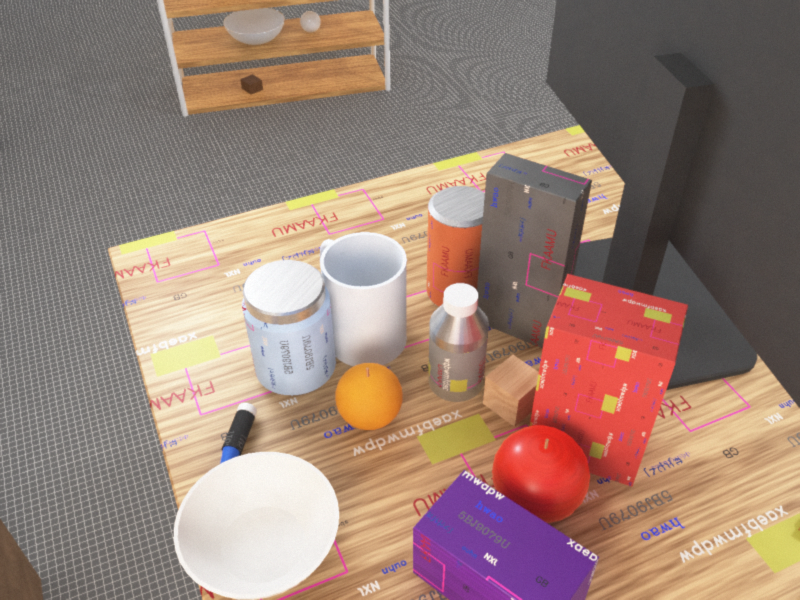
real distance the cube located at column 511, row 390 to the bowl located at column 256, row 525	0.251 m
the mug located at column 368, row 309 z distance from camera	0.733 m
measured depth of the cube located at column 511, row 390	0.716 m
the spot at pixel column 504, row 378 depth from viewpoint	0.726 m
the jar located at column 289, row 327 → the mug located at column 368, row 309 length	0.078 m
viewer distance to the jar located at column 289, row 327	0.698 m
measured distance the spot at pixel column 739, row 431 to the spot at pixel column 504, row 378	0.222 m
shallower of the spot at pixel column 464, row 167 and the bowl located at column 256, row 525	The bowl located at column 256, row 525
